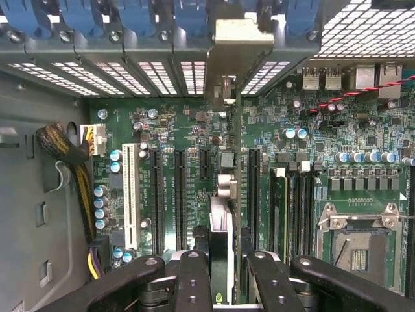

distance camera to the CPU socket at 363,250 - 223 millimetres
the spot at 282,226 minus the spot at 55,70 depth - 92 millimetres
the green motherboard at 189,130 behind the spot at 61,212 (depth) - 35 millimetres
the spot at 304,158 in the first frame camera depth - 214 millimetres
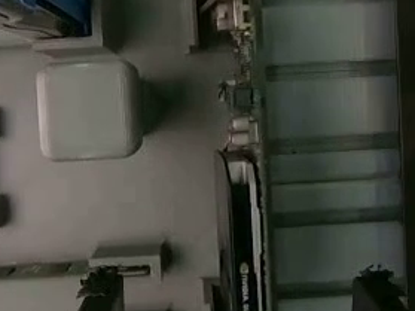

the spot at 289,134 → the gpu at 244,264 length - 98 millimetres
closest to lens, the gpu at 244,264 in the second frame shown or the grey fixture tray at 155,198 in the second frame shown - The gpu
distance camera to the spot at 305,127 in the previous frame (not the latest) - 217 millimetres
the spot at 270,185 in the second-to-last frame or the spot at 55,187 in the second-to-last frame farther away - The spot at 270,185 in the second-to-last frame
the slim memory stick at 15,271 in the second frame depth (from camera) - 304 millimetres
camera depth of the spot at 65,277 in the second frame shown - 293 millimetres
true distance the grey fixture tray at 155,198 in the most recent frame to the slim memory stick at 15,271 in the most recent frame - 80 millimetres
